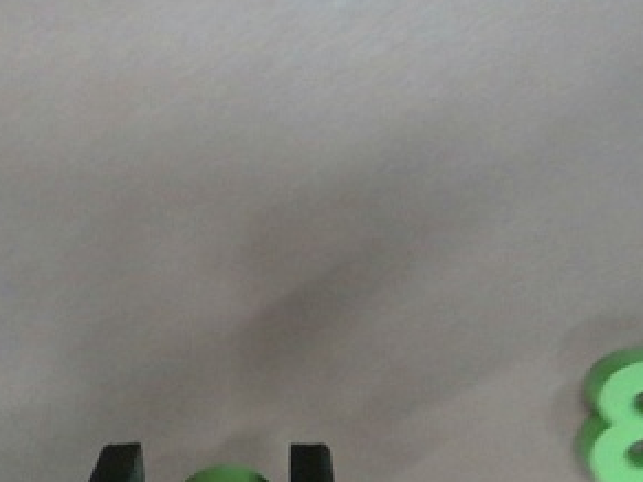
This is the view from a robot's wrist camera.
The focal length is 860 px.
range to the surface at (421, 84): 181 mm
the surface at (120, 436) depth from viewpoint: 193 mm
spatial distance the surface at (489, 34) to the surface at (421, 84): 18 mm
